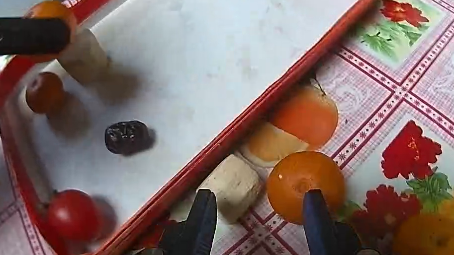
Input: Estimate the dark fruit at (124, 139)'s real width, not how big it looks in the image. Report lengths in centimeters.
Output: 1.9 centimeters.
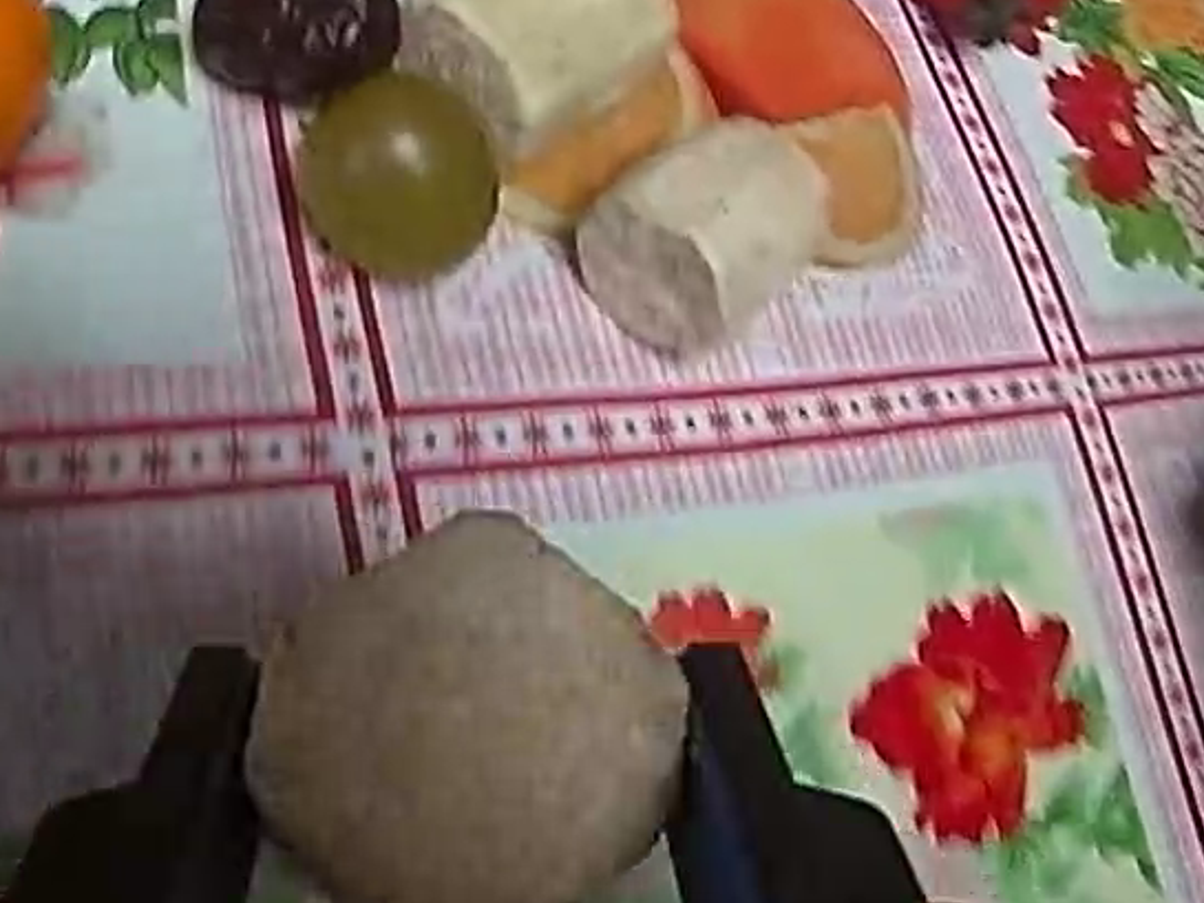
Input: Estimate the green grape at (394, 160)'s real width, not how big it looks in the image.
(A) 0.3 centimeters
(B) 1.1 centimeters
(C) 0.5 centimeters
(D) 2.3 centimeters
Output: D
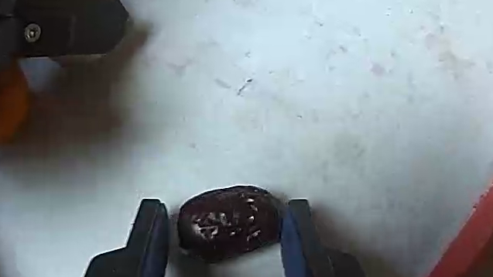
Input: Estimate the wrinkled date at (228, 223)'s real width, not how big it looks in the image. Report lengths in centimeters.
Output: 1.7 centimeters.
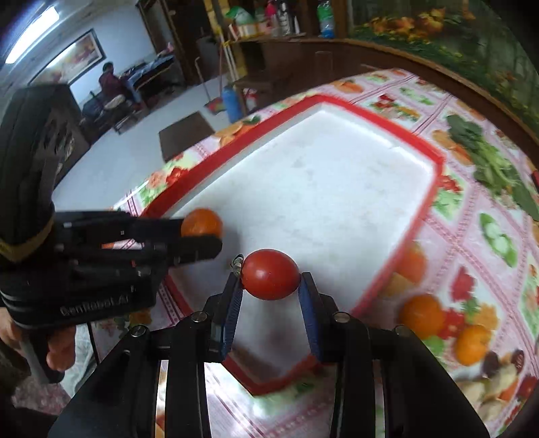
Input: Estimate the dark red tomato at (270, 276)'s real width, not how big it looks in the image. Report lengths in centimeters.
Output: 3.2 centimeters.
